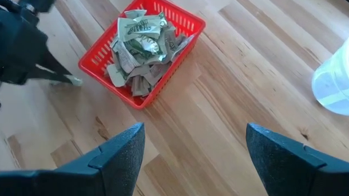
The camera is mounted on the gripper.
Q1. What's the distance from my viewpoint to the basket at [183, 21]?
A: 0.278 m B: 0.771 m C: 0.463 m
A1. A

Q2. Less than 0.1 m from the camera: is that where the spot at [309, 180] is?
A: No B: Yes
A2. B

Q3. What's the depth of the spot at [222, 56] in this frame?
A: 0.070 m B: 0.306 m C: 0.147 m
A3. B

Q4. please estimate depth for the spot at [2, 68]
A: 0.218 m B: 0.831 m C: 0.111 m D: 0.425 m
A4. A

Q5. What depth would a depth sensor at the camera report for the spot at [142, 78]?
A: 0.065 m B: 0.031 m C: 0.285 m D: 0.136 m
A5. C

Q6. How far does the camera sit from the spot at [326, 47]?
A: 0.182 m B: 0.112 m C: 0.295 m
A6. C

